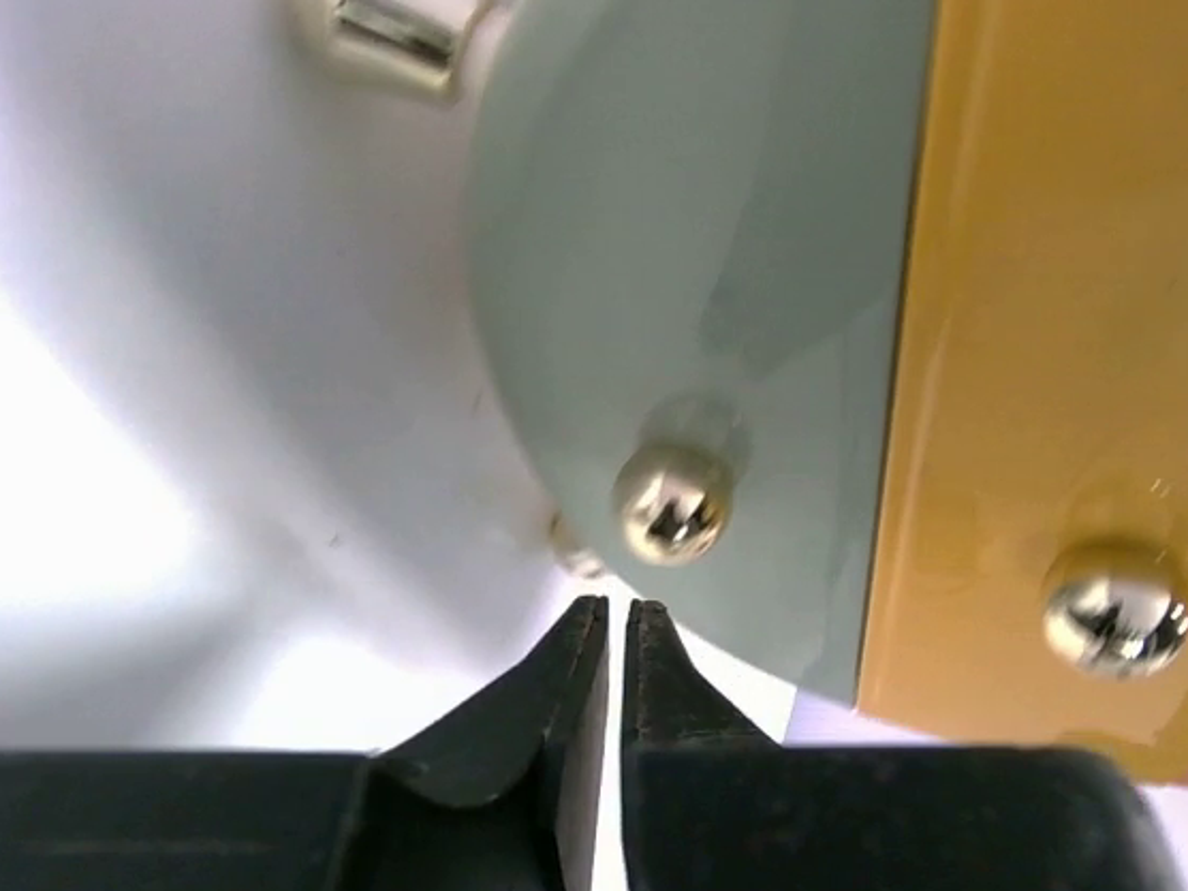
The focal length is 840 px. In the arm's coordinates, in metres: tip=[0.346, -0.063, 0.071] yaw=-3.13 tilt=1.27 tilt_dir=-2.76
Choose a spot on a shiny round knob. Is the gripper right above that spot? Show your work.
Shiny round knob: pixel (671, 492)
Going straight down, the gripper lands at: (338, 556)
Gap right in the image ≈ 0.003 m
Gap up in the image ≈ 0.024 m
Image right, in the arm's axes = (cos(yaw), sin(yaw)) = (cos(-3.13), sin(-3.13)) = (-1.000, -0.012)
Image up, in the arm's axes = (-sin(yaw), cos(yaw)) = (0.012, -1.000)
Move = gap right * image right + gap up * image up = 0.003 * (-1.000, -0.012) + 0.024 * (0.012, -1.000) = (-0.003, -0.024) m
Target = tip + move = (0.346, -0.063) + (-0.003, -0.024) = (0.343, -0.087) m
Length of the move = sqrt((-0.003)^2 + (-0.024)^2) = 0.024 m
Lined up (within 0.02 m)? 0.024 >= 0.02, so no
